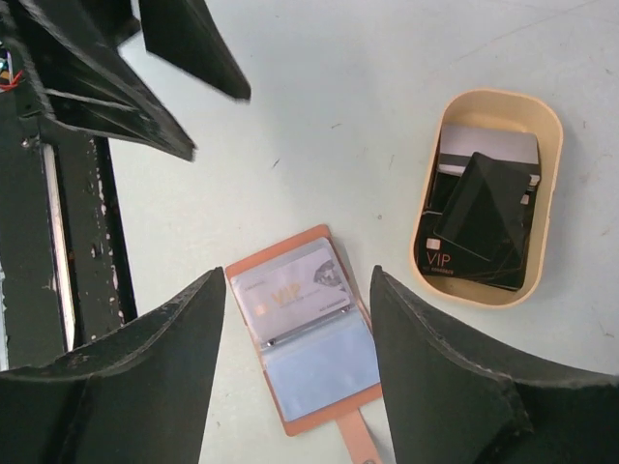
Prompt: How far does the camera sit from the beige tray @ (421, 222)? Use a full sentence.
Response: Looking through the camera, the beige tray @ (421, 222) is about 14.3 in away.

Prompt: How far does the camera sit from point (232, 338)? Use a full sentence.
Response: Looking through the camera, point (232, 338) is about 14.9 in away.

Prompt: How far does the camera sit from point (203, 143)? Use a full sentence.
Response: Looking through the camera, point (203, 143) is about 17.0 in away.

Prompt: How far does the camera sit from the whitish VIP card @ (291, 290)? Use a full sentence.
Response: Looking through the camera, the whitish VIP card @ (291, 290) is about 14.5 in away.

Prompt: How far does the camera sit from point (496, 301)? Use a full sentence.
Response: Looking through the camera, point (496, 301) is about 13.5 in away.

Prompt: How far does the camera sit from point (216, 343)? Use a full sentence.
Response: Looking through the camera, point (216, 343) is about 5.2 in away.

